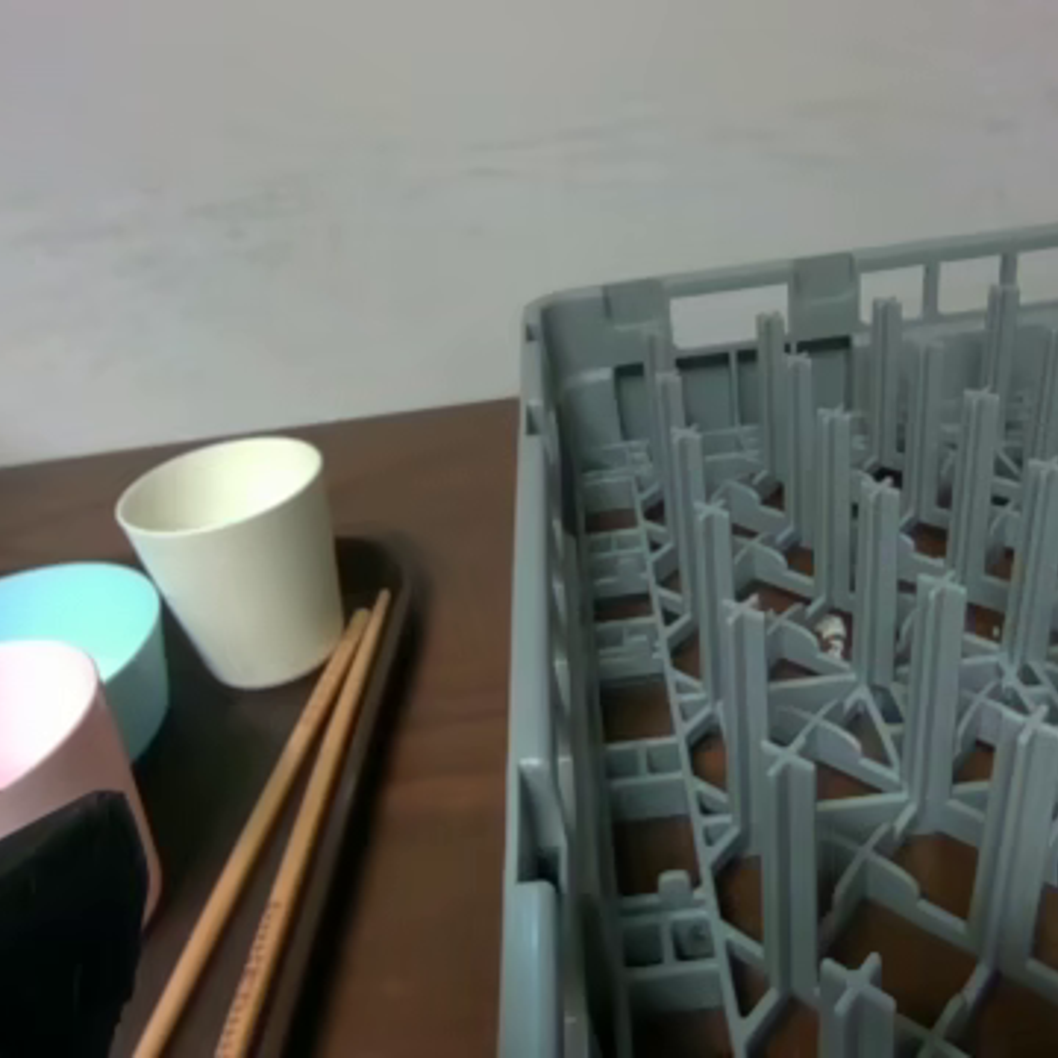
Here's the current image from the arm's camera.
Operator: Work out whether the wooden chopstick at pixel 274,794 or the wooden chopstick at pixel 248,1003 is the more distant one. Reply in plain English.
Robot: I'd go with the wooden chopstick at pixel 274,794.
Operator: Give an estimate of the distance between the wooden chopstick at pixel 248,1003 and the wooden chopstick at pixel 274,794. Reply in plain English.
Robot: Approximately 7.9 centimeters.
